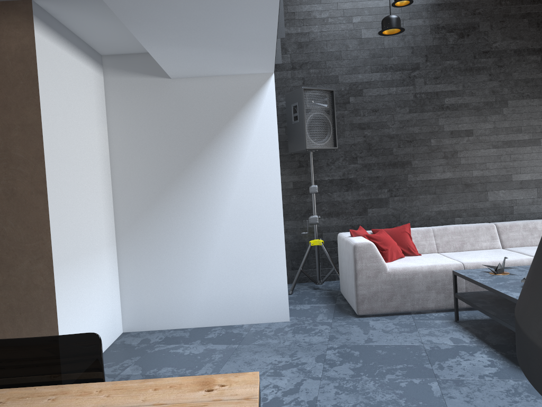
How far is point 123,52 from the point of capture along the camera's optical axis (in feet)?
13.5

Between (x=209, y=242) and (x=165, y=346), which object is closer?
(x=165, y=346)

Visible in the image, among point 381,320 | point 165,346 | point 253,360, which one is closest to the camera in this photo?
point 253,360

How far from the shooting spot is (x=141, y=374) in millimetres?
3237

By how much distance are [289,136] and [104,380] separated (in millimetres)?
4319

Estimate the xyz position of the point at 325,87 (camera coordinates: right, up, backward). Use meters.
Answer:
(0.67, 1.42, -5.80)

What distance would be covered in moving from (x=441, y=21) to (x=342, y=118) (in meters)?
1.69

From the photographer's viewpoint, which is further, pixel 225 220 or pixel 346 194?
pixel 346 194

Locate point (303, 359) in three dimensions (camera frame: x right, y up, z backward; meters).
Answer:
(0.23, -1.11, -3.33)

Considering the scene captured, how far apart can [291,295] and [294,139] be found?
176 centimetres

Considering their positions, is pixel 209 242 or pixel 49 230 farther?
pixel 209 242

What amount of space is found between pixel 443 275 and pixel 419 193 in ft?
6.06

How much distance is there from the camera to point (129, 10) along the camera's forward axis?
2567 mm

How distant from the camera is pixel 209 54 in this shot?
350 centimetres

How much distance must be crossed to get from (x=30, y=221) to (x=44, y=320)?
0.64 metres

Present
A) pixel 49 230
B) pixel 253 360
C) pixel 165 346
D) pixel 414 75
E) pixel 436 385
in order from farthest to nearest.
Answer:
1. pixel 414 75
2. pixel 165 346
3. pixel 253 360
4. pixel 49 230
5. pixel 436 385

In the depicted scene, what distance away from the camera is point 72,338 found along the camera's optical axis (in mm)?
1441

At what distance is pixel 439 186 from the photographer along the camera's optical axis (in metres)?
5.86

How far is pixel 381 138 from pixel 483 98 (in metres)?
1.36

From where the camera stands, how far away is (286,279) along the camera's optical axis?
14.0 feet

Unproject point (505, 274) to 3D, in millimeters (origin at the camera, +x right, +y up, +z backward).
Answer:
(1828, -559, -3664)

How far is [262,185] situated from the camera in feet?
13.9

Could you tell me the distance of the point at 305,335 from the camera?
12.6ft
